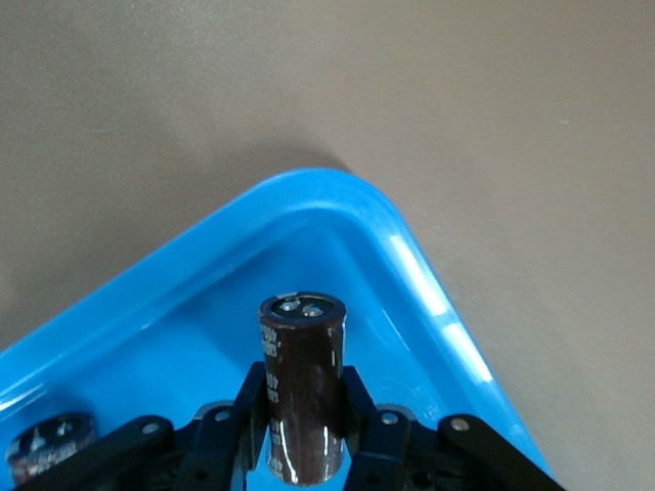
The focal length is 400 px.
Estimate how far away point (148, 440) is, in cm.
10.4
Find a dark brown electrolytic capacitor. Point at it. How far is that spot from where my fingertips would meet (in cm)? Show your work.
Where the fingertips would meet: at (305, 399), depth ≈ 16.4 cm
Dark brown electrolytic capacitor: at (302, 384), depth ≈ 12.6 cm
Ahead = object depth − fingertip depth = 12.6 − 16.4 = -3.8 cm
Right of the fingertips ≈ 0.1 cm
Down from the fingertips ≈ -2.0 cm
Total distance = √(ahead² + right² + down²) = √((-3.8)² + 0.1² + (-2.0)²) = 4.3 cm
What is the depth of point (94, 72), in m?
0.147
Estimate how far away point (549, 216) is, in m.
0.174
